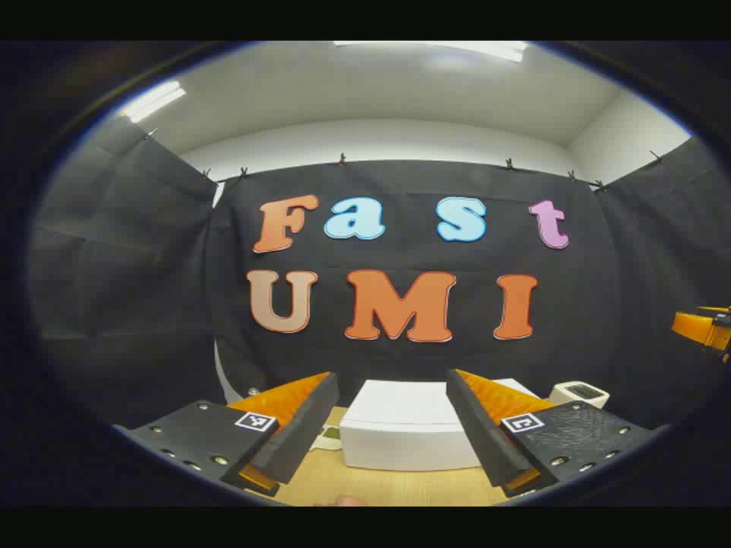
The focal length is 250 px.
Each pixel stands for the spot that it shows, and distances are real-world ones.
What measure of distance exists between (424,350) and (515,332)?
1.208ft

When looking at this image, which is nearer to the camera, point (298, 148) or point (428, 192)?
point (428, 192)

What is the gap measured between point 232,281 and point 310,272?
45.5 centimetres

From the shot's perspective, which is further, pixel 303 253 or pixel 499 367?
pixel 303 253

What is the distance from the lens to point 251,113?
1.340 metres

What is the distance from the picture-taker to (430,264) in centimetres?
87.9

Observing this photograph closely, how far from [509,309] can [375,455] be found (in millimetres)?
733

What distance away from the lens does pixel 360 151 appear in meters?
1.418

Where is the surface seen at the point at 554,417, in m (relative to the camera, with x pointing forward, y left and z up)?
(0.055, -0.071, -0.063)

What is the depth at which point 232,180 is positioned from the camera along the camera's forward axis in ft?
3.818

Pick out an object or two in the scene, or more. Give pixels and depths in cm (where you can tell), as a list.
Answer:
- microwave [406,434]: 38.0 cm
- tabletop [391,488]

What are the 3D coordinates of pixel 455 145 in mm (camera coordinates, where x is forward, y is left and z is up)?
(1380, -602, 1011)

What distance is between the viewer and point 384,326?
87.8 cm

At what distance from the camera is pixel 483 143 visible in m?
1.371

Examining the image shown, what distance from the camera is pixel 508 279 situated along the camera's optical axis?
812 mm

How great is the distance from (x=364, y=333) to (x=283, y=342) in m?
0.352

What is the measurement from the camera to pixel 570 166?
1.277 meters

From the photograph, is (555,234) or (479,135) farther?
(479,135)
